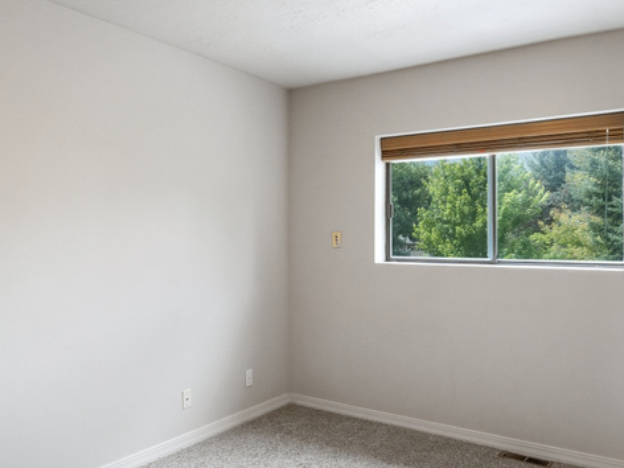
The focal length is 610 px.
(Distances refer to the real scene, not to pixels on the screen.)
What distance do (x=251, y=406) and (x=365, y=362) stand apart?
0.85 m

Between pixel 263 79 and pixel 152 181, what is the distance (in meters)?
1.32

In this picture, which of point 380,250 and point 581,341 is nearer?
point 581,341

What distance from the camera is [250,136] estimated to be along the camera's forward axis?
14.0 ft

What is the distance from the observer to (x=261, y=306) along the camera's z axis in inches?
171

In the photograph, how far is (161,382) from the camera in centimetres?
352

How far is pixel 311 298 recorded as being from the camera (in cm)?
454

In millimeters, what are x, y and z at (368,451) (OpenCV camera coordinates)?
(324, 1302, 3650)

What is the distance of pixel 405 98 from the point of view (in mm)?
4146

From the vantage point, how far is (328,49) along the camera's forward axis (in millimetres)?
3715

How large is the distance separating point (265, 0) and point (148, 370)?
2.08 meters

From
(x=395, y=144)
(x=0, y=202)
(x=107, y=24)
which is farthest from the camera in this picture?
(x=395, y=144)

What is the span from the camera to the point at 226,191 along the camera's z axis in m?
4.04

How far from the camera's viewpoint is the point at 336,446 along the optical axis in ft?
12.2

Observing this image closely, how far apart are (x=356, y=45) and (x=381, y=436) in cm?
242

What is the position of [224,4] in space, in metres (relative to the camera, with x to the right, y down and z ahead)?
(-0.44, -1.12, 3.00)

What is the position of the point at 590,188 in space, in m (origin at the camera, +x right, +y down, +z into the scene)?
(1.57, -0.26, 3.62)

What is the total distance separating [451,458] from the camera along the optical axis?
3561 millimetres

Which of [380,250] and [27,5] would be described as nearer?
[27,5]

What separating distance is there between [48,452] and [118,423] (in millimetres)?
430

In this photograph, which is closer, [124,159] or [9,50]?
[9,50]

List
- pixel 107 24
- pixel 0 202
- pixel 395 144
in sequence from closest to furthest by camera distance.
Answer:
pixel 0 202, pixel 107 24, pixel 395 144

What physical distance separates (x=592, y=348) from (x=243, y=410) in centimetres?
222
